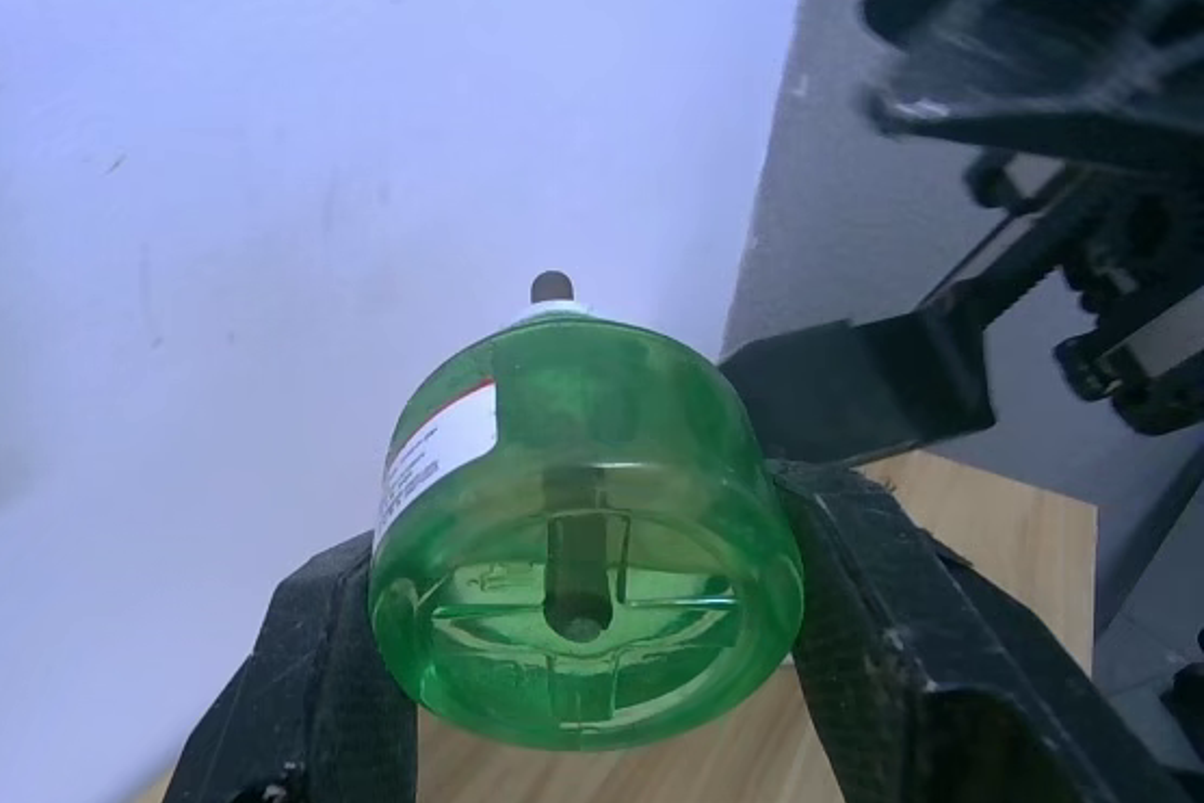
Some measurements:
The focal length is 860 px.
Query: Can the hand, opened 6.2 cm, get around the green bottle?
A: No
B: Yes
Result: B
